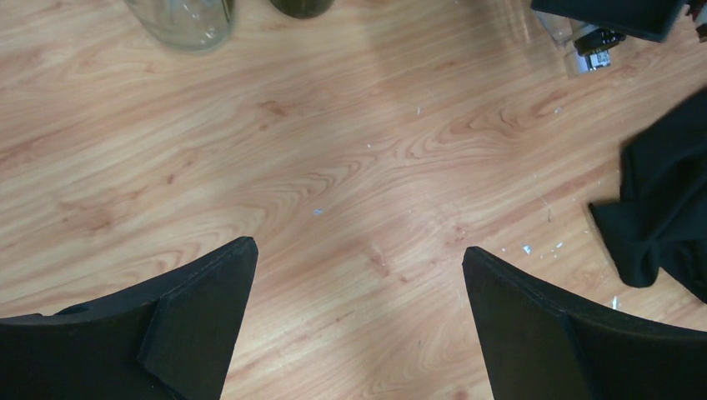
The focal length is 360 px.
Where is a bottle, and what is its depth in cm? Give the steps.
Location: (190, 24)
Endpoints: (143, 25), (233, 25)
Size in the image = 233 - 143 = 90 px
Physical size: about 7.7 cm
Distance from the camera = focal length * physical size / size in the image = 360 * 7.7 / 90 = 30.8 cm
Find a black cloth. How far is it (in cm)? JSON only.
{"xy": [651, 225], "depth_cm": 37.9}
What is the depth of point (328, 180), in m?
0.352
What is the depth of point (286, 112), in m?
0.344
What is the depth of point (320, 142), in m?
0.350
